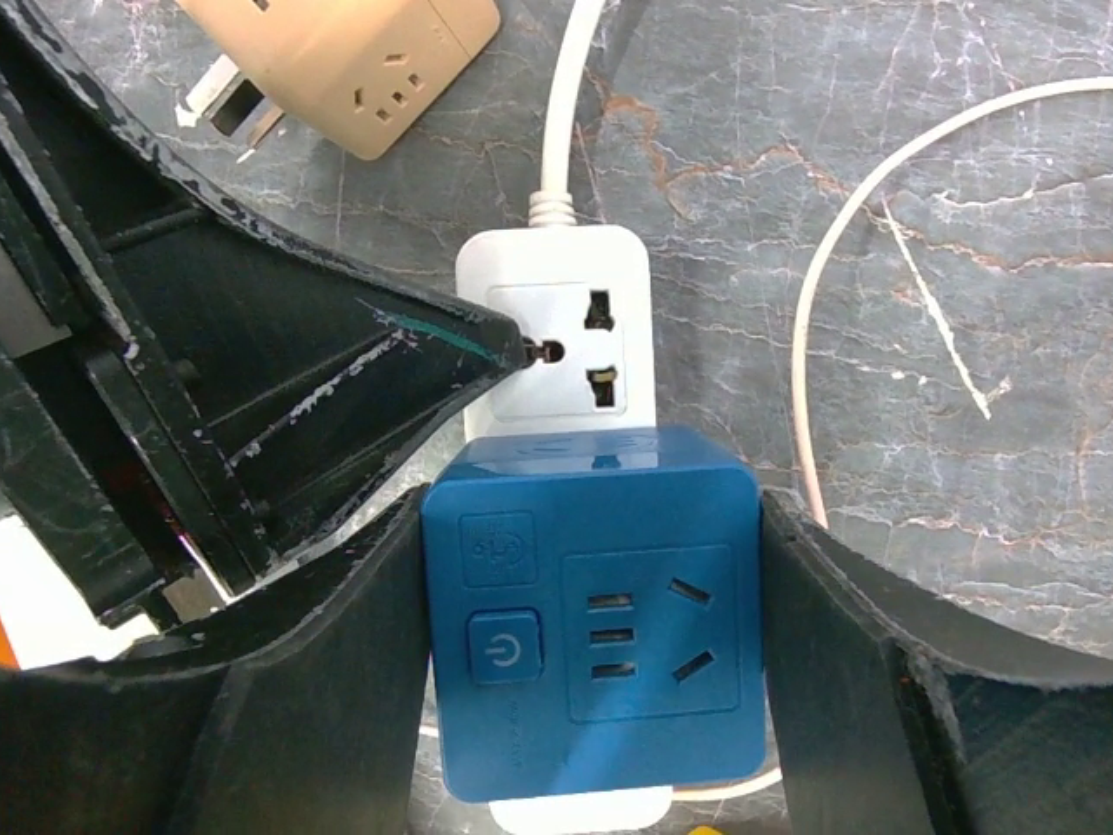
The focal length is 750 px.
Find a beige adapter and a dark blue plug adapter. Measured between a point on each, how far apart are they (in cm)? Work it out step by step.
Beige adapter: pixel (352, 61), depth ≈ 17.4 cm
Dark blue plug adapter: pixel (586, 526), depth ≈ 12.9 cm
Gap across the image ≈ 11.6 cm
Depth gap = 17.4 − 12.9 = 4.5 cm
Straight-line distance = √(gap across the image² + depth gap²) = √(11.6² + 4.5²) = 12.4 cm
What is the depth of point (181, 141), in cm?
23.1
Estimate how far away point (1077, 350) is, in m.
0.207
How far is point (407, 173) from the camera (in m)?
0.224
